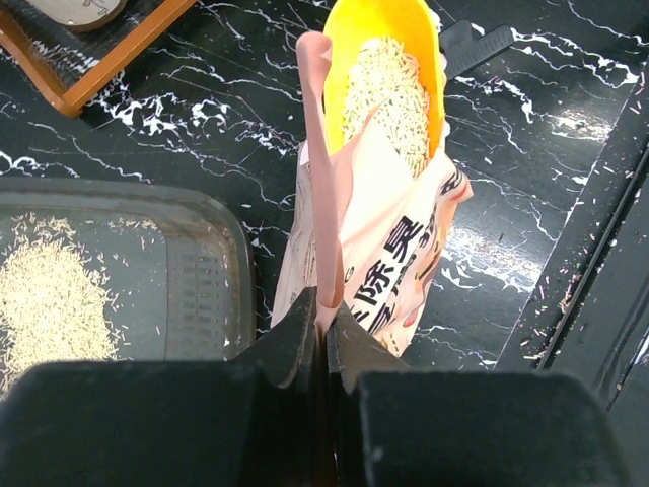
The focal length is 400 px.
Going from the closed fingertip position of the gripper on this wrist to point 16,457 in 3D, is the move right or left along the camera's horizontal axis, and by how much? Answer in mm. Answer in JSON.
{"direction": "left", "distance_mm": 22}

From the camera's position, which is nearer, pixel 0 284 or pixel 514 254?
pixel 514 254

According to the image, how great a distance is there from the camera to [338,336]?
10.1cm

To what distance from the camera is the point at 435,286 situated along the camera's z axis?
385 mm

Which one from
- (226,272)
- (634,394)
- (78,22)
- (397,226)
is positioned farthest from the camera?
(78,22)

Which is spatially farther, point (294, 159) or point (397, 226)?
point (294, 159)

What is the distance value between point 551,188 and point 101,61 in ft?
1.563

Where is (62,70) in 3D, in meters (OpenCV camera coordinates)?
(-0.298, -0.200, 0.442)

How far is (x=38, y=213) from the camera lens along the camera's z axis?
1.416 feet

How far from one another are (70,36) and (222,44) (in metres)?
0.179

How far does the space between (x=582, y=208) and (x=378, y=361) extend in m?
0.377

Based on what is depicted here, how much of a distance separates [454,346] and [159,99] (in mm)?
404

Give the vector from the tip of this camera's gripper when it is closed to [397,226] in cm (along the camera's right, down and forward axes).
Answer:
(3.1, -2.8, 1.6)

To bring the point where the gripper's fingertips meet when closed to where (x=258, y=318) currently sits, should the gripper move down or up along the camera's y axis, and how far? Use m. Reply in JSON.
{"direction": "down", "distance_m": 0.054}

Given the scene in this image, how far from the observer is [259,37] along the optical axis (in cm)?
41.8

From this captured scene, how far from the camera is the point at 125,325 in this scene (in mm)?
413

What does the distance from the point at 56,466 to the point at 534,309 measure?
16.28 inches

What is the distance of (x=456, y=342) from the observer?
38.1 cm

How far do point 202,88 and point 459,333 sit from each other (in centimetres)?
36.8

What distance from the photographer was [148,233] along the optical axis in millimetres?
414

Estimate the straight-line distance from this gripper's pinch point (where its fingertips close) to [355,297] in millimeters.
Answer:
16

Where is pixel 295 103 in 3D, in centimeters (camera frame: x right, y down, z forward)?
(-3.2, -14.9, 41.0)

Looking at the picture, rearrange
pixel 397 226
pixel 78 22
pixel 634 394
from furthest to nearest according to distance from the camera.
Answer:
1. pixel 78 22
2. pixel 634 394
3. pixel 397 226

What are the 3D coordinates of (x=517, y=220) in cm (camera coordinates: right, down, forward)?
(18.4, -2.5, 37.7)

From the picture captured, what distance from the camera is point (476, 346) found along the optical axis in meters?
0.378

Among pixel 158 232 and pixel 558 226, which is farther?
pixel 158 232

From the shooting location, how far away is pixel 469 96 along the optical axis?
387 millimetres
